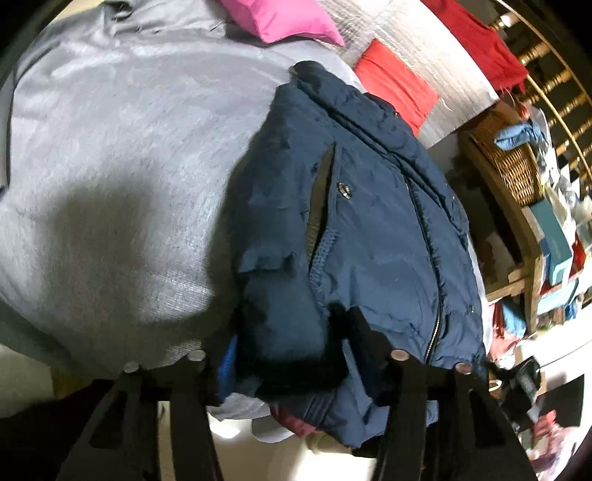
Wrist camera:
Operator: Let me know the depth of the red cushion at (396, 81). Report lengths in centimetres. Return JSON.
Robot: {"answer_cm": 68}
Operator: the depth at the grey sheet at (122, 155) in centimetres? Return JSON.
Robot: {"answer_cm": 11}
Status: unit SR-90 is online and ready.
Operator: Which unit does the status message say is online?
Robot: The unit that is online is SR-90.
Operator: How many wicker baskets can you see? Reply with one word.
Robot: One
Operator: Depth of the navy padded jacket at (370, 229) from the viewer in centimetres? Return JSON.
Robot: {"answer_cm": 18}
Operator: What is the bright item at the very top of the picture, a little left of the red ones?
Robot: A pink cushion
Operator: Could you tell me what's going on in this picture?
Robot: A black gripper is reaching towards a dark blue padded jacket lying on a grey-covered bed, with colourful cushions behind it and a cluttered wooden table to the right.
